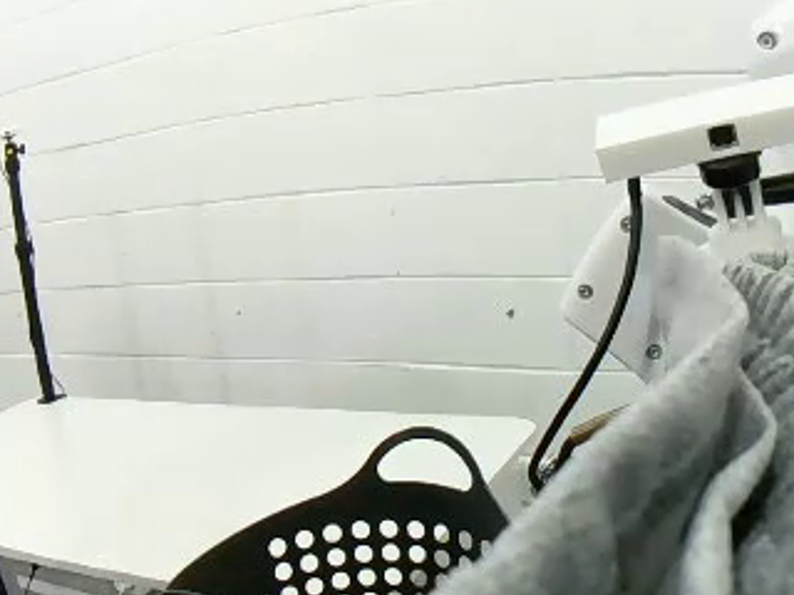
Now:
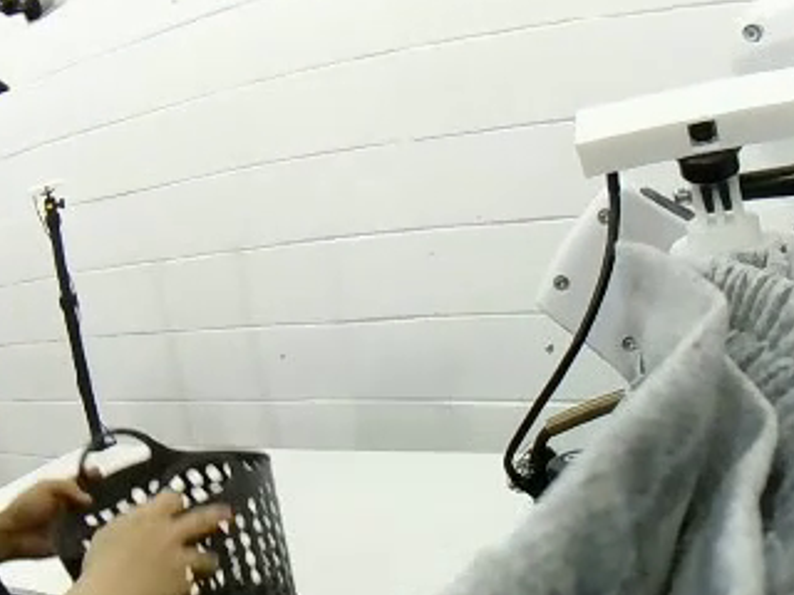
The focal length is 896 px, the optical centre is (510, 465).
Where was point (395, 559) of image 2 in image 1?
hidden
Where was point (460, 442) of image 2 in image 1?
[421, 405]
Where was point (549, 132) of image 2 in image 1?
[527, 92]
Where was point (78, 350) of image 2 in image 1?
[31, 301]
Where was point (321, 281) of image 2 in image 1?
[281, 237]
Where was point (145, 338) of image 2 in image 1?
[99, 291]
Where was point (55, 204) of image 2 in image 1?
[16, 149]
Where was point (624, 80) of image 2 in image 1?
[598, 44]
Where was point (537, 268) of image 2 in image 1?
[500, 231]
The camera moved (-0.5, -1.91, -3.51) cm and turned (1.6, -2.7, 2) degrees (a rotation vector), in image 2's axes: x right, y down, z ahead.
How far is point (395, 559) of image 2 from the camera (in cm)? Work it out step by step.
Same point in image 1: hidden, so can't triangulate
Depth by eye ≈ 118.1 cm
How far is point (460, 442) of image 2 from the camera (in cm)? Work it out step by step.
Same point in image 1: (421, 405)
Lens distortion: small
Corrected for the turn = (421, 405) rotated by (-1.6, 2.7, -2) degrees = (462, 433)
Shift in y = 433 - 442 = -9 px, too small to triangulate
Depth by eye ≈ 203.6 cm
